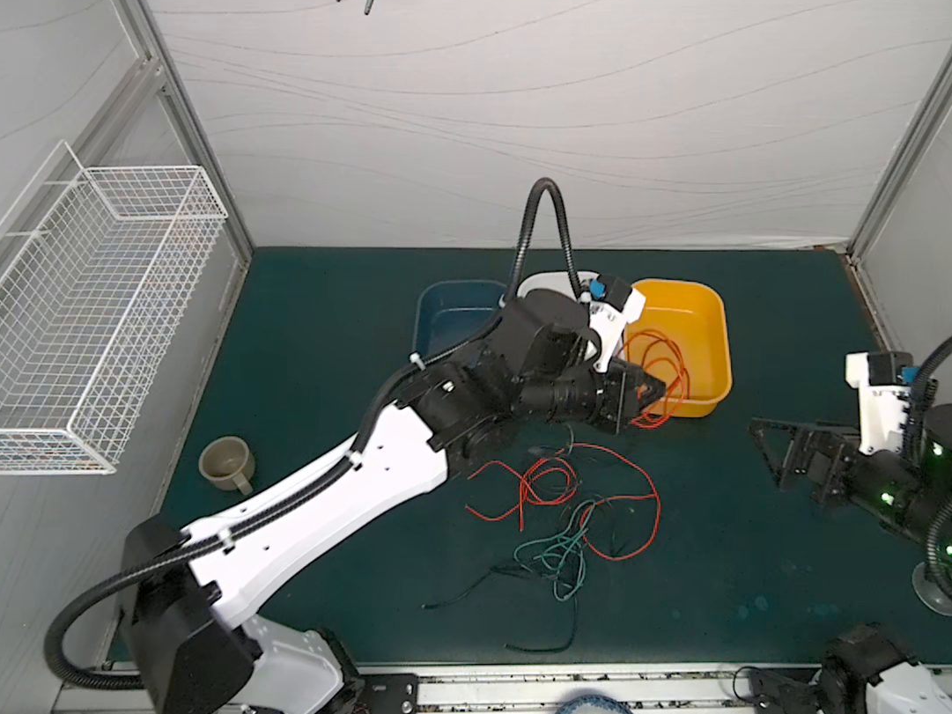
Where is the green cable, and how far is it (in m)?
(563, 555), 0.835 m
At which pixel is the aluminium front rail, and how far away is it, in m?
(451, 705), 0.761 m
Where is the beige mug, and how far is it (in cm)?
(225, 462), 93.0 cm
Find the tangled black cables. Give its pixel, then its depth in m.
(516, 564), 0.855 m
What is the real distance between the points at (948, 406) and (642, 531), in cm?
47.2
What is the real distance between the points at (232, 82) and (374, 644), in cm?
83.2
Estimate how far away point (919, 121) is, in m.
1.042
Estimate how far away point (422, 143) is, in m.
1.080
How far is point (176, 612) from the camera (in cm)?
39.2
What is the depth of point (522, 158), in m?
1.110
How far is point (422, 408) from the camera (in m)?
0.511
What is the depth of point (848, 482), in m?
0.572
